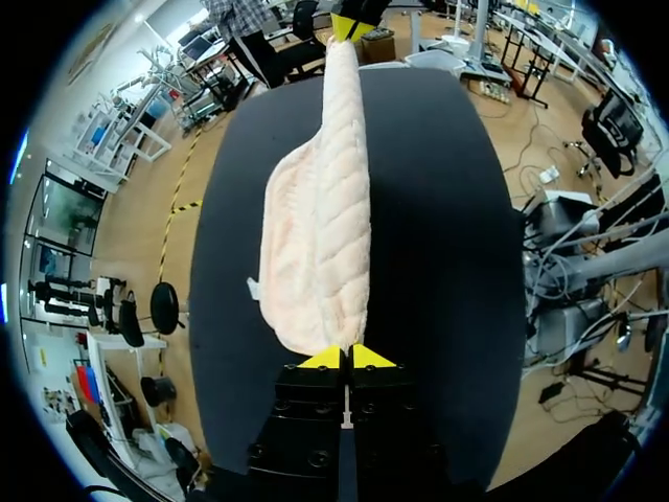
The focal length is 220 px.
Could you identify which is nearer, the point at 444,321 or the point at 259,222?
the point at 444,321

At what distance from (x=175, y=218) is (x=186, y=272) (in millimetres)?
541

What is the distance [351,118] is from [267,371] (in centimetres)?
39.0

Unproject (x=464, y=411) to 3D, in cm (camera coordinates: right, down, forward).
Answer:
(20.4, 25.5, 26.3)

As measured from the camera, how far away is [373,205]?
364mm

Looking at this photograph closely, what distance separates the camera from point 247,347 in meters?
0.355

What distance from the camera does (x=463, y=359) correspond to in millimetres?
285

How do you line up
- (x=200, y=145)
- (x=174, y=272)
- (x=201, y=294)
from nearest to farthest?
(x=201, y=294)
(x=174, y=272)
(x=200, y=145)

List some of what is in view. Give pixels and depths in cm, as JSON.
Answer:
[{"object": "small tag", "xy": [253, 286], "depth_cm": 37.2}]

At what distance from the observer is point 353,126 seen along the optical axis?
0.467ft

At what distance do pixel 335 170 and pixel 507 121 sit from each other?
176.4cm

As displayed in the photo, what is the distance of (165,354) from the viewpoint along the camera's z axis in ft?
3.849

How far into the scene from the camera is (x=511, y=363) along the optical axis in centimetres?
26.2

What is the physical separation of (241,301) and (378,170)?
0.346 meters

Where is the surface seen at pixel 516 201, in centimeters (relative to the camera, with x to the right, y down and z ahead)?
(98.6, -32.6, 93.9)

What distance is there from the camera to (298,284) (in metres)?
0.349

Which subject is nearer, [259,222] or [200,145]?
[259,222]

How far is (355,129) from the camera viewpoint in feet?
0.467
